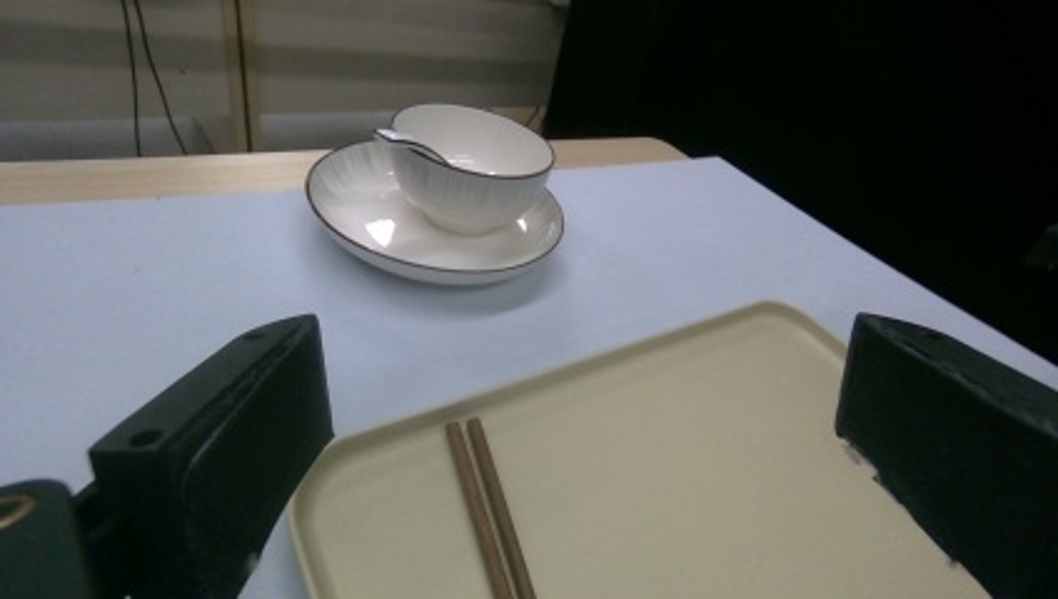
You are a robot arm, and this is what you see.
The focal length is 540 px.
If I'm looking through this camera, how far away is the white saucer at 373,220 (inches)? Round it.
Roughly 15in
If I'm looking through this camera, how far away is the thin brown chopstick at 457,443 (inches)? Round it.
Roughly 10in
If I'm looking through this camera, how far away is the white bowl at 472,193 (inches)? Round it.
Roughly 13in
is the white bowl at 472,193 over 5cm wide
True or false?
True
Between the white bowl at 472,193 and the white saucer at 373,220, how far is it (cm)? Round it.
Roughly 9cm
